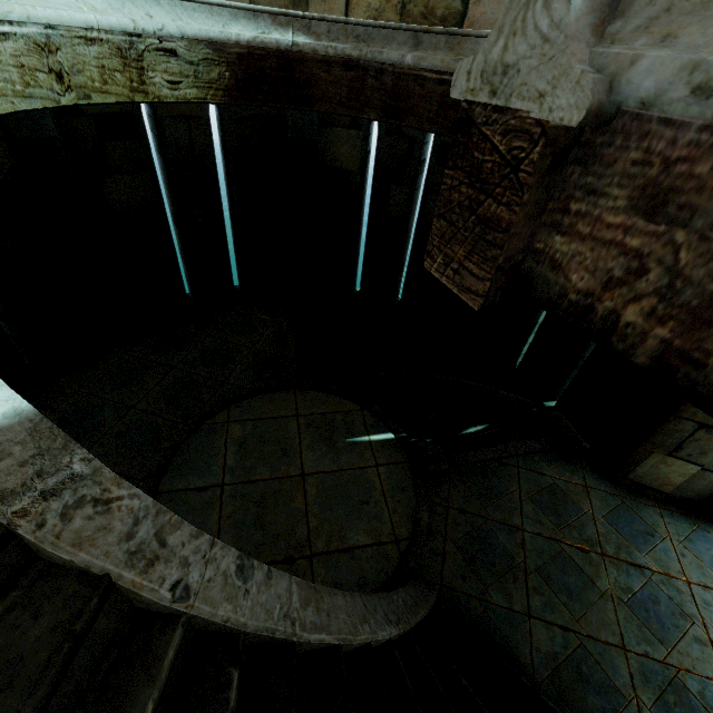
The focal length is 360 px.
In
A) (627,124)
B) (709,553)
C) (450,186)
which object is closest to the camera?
(627,124)

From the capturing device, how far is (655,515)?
15.7ft

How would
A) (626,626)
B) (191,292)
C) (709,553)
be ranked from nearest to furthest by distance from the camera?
(626,626) → (709,553) → (191,292)

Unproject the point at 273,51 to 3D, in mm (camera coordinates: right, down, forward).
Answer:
(-706, -2592, 3033)

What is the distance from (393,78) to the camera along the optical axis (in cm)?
302

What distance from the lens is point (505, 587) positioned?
3947mm

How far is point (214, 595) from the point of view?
4.77 ft

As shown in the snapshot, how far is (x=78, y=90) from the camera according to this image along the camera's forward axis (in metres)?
2.45

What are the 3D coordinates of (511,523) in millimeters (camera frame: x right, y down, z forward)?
(1969, 2110, 4516)

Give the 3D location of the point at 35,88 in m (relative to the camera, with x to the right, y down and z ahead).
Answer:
(-1.98, -1.65, 2.20)

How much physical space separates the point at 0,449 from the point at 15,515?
20 cm

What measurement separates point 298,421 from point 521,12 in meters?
5.14

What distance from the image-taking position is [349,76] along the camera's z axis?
3.13 meters

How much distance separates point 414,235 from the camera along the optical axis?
21.8 ft

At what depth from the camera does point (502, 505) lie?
185 inches

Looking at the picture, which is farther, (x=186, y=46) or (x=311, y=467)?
(x=311, y=467)

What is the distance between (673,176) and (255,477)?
4823 millimetres

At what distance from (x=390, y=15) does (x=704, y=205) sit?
6199 millimetres

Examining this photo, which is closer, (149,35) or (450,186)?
(450,186)

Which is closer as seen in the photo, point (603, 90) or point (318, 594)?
point (603, 90)

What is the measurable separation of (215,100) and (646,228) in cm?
362

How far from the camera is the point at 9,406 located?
3.57 ft

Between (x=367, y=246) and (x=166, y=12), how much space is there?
4676mm
